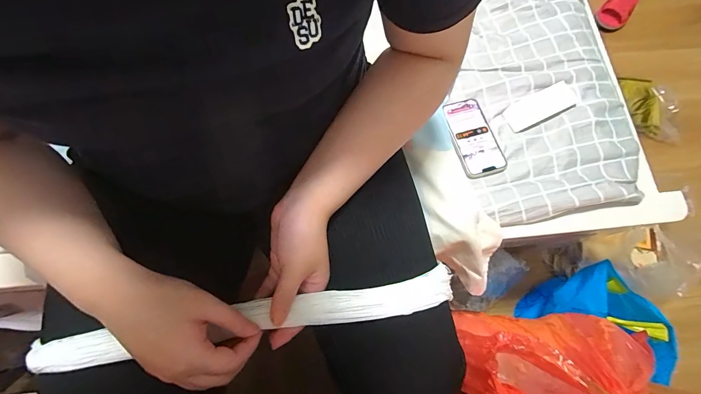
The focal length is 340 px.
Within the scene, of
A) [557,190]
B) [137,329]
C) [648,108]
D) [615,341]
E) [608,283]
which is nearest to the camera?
[137,329]

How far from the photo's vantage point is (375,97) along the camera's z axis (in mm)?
369

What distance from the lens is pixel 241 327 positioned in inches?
12.37

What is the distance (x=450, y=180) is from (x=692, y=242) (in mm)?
737

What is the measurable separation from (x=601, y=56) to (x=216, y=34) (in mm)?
756

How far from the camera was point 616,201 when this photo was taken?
0.54 m

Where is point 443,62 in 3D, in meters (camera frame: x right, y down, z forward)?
(0.099, -0.143, 0.364)

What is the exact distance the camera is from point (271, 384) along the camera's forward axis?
82.7 centimetres

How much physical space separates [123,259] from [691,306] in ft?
4.71

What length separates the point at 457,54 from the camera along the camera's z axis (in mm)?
364

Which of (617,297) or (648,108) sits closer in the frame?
(617,297)

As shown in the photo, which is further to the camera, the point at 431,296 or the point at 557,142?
the point at 557,142

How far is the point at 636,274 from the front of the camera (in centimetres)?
78.6

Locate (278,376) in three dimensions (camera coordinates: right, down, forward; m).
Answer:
(-0.174, 0.436, 0.830)

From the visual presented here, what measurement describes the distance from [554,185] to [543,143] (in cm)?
8.4

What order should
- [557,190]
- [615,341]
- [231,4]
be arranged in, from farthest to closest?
[557,190] → [615,341] → [231,4]

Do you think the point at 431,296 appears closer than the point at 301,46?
No

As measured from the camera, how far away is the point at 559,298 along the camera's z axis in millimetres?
774

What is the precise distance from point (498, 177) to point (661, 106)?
96.1 centimetres

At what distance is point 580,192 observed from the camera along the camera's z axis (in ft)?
1.81

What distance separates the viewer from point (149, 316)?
27.3cm

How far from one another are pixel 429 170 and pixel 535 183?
0.21 m

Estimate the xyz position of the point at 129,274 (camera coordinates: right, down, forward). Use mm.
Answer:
(-184, 65, 285)
